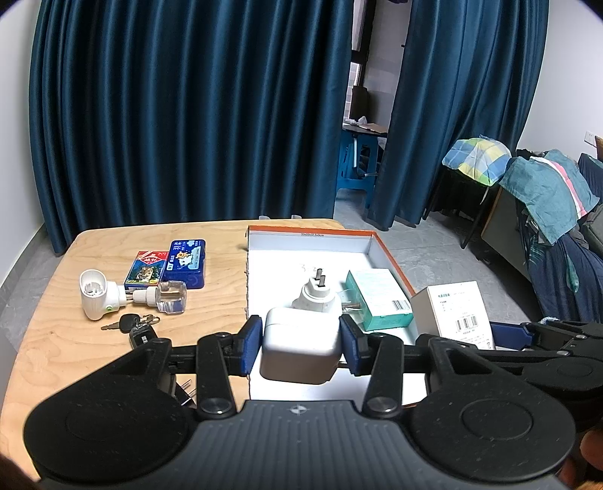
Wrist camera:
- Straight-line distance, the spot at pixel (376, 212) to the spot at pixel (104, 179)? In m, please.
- 1.268 m or so.
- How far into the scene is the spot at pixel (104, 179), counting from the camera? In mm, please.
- It's 845 mm away.
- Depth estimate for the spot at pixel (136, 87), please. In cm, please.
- Close to 72.2 cm.
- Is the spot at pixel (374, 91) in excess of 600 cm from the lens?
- No.
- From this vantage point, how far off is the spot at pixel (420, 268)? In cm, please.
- 117.1 cm or so.
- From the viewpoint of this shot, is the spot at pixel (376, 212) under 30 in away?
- No.
